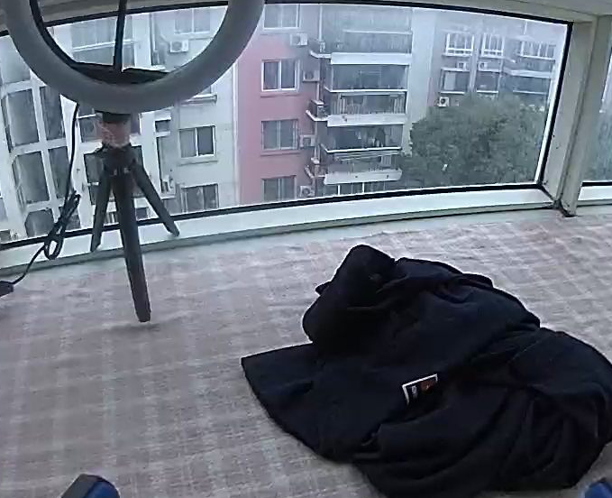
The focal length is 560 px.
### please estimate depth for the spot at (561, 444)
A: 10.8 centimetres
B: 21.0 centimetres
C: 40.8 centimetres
C

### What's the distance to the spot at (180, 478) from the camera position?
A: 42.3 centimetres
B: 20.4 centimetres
A

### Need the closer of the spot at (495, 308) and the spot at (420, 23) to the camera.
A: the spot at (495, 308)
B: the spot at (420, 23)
A

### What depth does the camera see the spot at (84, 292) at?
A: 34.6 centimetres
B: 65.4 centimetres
B

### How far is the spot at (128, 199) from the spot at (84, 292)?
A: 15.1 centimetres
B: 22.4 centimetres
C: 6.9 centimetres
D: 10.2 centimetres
A

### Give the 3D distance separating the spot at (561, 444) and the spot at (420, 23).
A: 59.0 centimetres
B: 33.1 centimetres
A

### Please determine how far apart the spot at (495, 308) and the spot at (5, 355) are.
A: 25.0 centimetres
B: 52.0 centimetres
B

